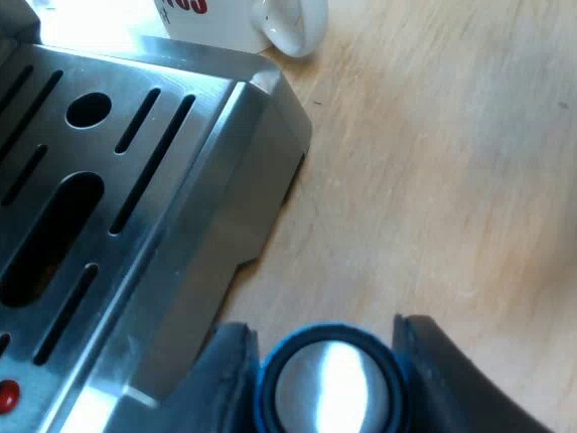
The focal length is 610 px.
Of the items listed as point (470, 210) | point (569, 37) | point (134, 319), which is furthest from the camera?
point (569, 37)

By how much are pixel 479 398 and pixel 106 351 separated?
0.139 meters

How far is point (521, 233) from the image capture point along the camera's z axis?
10.02 inches

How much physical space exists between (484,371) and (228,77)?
15.2 centimetres

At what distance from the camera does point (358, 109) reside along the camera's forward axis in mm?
306

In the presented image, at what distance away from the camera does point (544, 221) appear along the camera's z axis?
256mm

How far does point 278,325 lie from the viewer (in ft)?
0.818

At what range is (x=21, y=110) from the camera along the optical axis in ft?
0.844

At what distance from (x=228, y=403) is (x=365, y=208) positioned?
0.194 m

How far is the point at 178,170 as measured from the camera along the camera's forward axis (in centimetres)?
22.7

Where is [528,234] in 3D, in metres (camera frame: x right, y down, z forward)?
(0.100, 0.007, 0.254)

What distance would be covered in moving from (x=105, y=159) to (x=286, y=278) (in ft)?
0.286

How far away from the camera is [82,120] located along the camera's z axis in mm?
254

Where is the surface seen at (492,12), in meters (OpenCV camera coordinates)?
(0.109, -0.109, 0.327)

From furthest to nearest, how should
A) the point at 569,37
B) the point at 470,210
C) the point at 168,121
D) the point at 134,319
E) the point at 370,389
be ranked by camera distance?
the point at 569,37 → the point at 470,210 → the point at 168,121 → the point at 134,319 → the point at 370,389

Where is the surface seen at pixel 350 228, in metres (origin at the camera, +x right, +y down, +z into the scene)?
(0.028, 0.005, 0.269)

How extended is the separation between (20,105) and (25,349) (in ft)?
0.364

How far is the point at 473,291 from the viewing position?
244 mm

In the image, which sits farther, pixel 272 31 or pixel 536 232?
pixel 272 31

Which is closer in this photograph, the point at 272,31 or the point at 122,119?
the point at 122,119

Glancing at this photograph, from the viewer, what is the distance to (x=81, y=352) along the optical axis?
7.63 inches

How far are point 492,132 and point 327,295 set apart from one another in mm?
112

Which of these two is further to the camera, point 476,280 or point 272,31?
point 272,31
